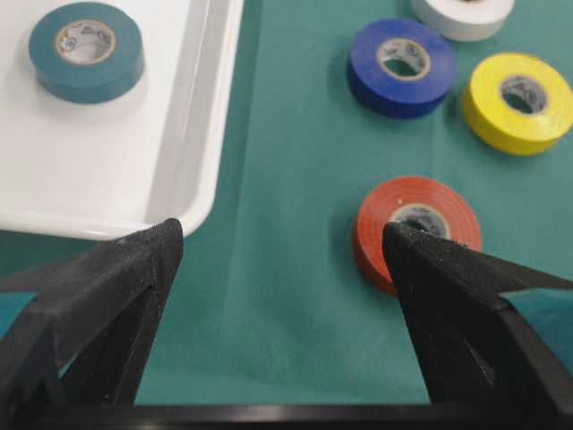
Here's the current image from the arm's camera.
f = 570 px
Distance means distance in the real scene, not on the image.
<question>What's the length of the vector from pixel <202, 106> to pixel <298, 14>?</question>
<answer>Approx. 0.127 meters.</answer>
<question>What's the depth of pixel <546, 91> in this frame?</question>
<answer>Approx. 0.389 meters.</answer>
<question>What's the depth to pixel <202, 106>?</question>
<answer>Approx. 0.346 meters.</answer>
<question>Does pixel <481, 172> lie beyond 0.7 meters of the camera? True or false?</question>
<answer>False.</answer>
<question>What's the camera depth reading for pixel <298, 14>?</question>
<answer>Approx. 0.422 meters.</answer>
